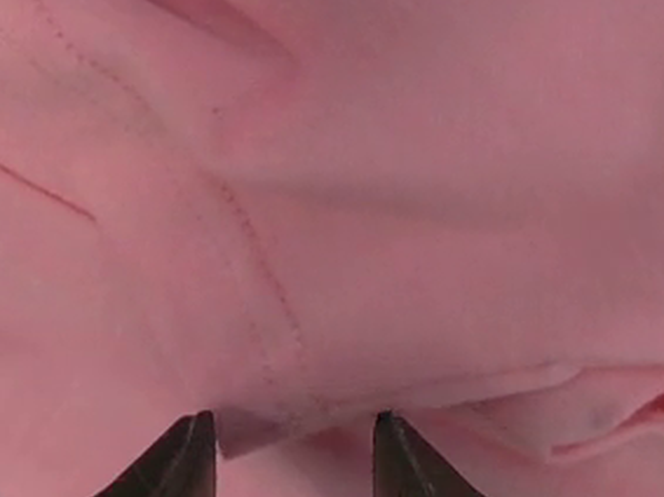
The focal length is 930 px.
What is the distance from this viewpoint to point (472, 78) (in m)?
0.13

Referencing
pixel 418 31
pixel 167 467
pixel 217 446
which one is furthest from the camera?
pixel 217 446

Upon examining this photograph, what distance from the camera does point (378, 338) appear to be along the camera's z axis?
0.476 ft

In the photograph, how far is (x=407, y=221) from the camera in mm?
141

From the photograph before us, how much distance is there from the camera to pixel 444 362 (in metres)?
0.14

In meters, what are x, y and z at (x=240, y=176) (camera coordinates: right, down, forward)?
(-0.014, -0.011, 0.144)

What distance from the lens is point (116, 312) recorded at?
0.542 feet

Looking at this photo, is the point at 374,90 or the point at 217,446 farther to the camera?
the point at 217,446

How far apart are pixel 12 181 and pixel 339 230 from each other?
2.45 inches

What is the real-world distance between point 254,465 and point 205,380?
0.02 metres

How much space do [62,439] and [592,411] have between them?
3.98 inches

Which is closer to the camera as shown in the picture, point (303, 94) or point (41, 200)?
point (303, 94)

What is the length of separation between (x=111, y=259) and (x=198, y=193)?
2.4cm

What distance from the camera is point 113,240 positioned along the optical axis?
0.16 m

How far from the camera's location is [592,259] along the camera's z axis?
0.439 feet

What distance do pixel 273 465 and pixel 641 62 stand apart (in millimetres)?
92

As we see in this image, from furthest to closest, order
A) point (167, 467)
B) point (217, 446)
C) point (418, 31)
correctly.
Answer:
point (217, 446) > point (418, 31) > point (167, 467)

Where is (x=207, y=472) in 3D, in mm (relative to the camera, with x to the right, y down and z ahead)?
(-18, 32, 129)

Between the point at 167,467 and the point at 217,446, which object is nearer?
the point at 167,467

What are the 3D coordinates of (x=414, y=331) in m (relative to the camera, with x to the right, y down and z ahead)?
(0.013, 0.013, 0.143)

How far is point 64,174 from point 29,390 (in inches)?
1.85

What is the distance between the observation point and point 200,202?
14.9 cm

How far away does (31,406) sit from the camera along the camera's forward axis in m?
0.18
